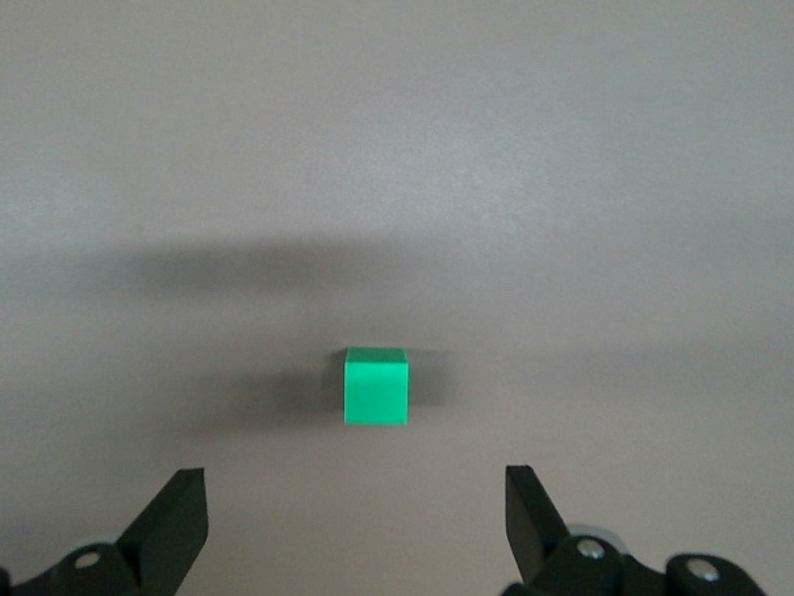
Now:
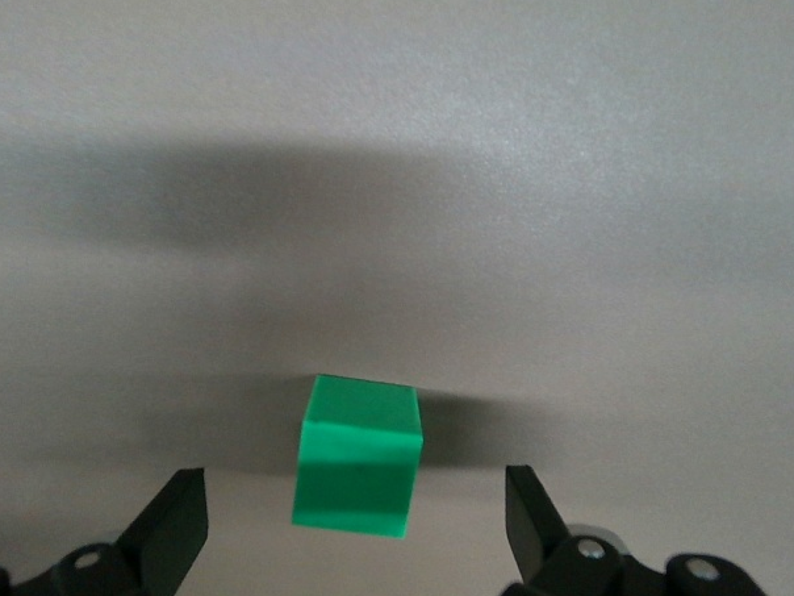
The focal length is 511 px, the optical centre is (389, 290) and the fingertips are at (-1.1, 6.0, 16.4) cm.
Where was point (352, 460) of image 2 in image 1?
[373, 380]
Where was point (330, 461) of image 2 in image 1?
[362, 380]
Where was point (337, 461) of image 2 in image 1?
[365, 380]
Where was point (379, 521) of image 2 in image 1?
[393, 415]
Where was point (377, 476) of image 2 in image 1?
[388, 389]
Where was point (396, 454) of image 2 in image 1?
[397, 375]
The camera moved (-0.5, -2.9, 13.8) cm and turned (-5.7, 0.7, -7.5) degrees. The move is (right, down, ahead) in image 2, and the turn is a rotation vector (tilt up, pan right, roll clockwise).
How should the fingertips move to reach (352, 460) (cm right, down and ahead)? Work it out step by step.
Same point in image 1: (373, 380)
Lens distortion: small
With the camera's turn undone = (373, 380) rotated by (5.7, -0.7, 7.5) degrees = (359, 325)
Parallax in y = 325 - 460 = -135 px
Pixels from centre = 325 - 290 = 35 px
Depth = (focal length * move down - pixels from centre * move ahead) / parallax = (511 * (-2.9) - 35 * 13.8) / (-135) = (-1481.9 - 483) / (-135) = -1964.9 / (-135) = 14.6 cm
Right of the camera = (x - centre x) * depth / focal length = (352 - 389) * 14.6 / 511 = -1.1 cm
Down from the camera = (y - centre y) * depth / focal length = (460 - 290) * 14.6 / 511 = 4.9 cm
Offset = (right, down, depth) - fingertips = (-1.1, 4.9, 14.6) - (-1.1, 6.0, 16.4) = (0.0, -1.1, -1.8) cm
Would the fingertips close on that exact spot? maybe
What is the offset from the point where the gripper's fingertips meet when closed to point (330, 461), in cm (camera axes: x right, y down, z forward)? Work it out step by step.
Same point in image 1: (362, 380)
Lens distortion: small
With the camera's turn undone = (362, 380) rotated by (5.7, -0.7, 7.5) degrees = (348, 324)
Parallax in y = 324 - 461 = -137 px
Pixels from centre = 324 - 290 = 34 px
Depth = (focal length * move down - pixels from centre * move ahead) / parallax = (511 * (-2.9) - 34 * 13.8) / (-137) = (-1481.9 - 469.2) / (-137) = -1951.1 / (-137) = 14.2 cm
Right of the camera = (x - centre x) * depth / focal length = (330 - 389) * 14.2 / 511 = -1.6 cm
Down from the camera = (y - centre y) * depth / focal length = (461 - 290) * 14.2 / 511 = 4.8 cm
Offset = (right, down, depth) - fingertips = (-1.6, 4.8, 14.2) - (-1.1, 6.0, 16.4) = (-0.5, -1.2, -2.2) cm
Would the fingertips close on that exact spot? maybe
